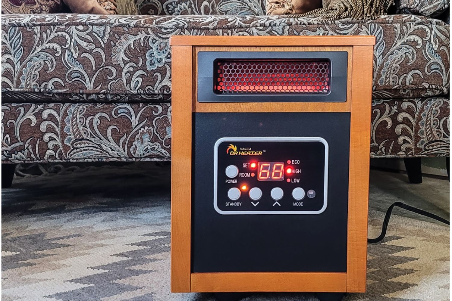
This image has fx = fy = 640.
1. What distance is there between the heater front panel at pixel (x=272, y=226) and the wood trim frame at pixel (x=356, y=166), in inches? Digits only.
6.2
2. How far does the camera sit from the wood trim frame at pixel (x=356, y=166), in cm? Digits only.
97.3
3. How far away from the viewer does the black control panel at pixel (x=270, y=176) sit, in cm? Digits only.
98.5
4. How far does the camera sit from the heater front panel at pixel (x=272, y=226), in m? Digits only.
0.985
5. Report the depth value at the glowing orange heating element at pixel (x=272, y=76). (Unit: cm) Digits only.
98.6
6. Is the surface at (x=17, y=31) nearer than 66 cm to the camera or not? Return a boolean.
False
